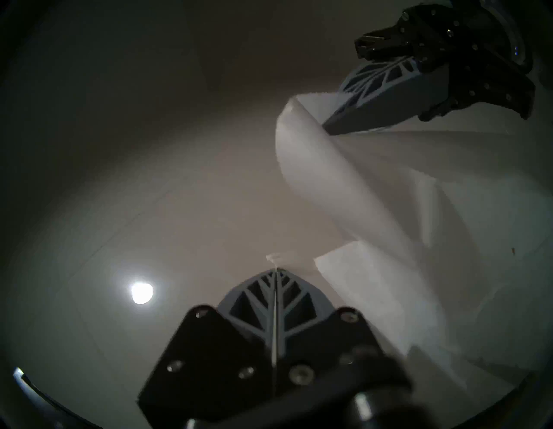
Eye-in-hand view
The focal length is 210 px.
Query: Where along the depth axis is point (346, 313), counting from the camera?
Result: approx. 7.5 cm
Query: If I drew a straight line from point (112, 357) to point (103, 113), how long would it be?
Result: approx. 115.0 cm
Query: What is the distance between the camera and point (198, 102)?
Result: approx. 103.7 cm
